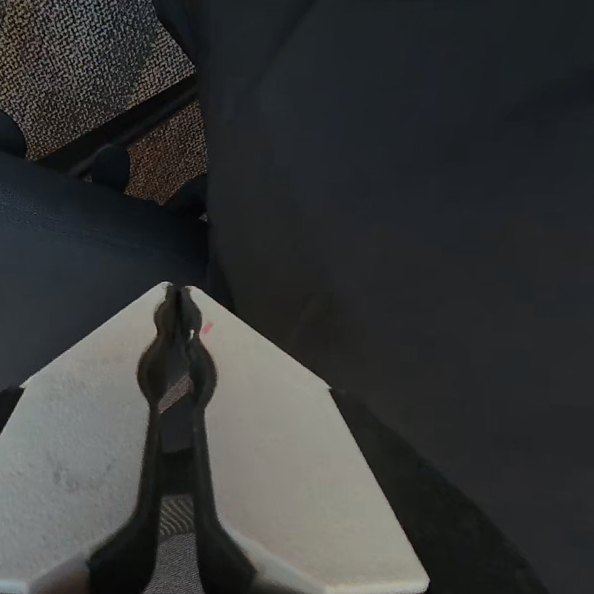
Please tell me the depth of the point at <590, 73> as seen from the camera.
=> Its depth is about 17.7 centimetres.
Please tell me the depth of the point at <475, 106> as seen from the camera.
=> Its depth is about 18.8 centimetres.
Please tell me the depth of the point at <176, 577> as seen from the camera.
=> Its depth is about 59.6 centimetres.
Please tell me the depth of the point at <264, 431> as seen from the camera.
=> Its depth is about 8.6 centimetres.
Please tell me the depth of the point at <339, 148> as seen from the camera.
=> Its depth is about 20.6 centimetres.
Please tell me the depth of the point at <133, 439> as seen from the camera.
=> Its depth is about 8.0 centimetres.
